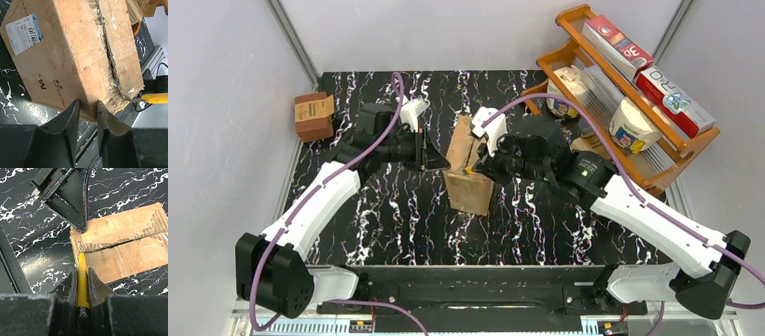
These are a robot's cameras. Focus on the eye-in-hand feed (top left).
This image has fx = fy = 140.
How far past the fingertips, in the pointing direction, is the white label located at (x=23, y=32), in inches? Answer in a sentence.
In the gripper's forward direction, the gap from the tips to the white label located at (x=23, y=32) measures 3 inches.
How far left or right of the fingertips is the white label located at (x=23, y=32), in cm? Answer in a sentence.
In the left-right direction, the white label located at (x=23, y=32) is displaced from the claw by 8 centimeters left.
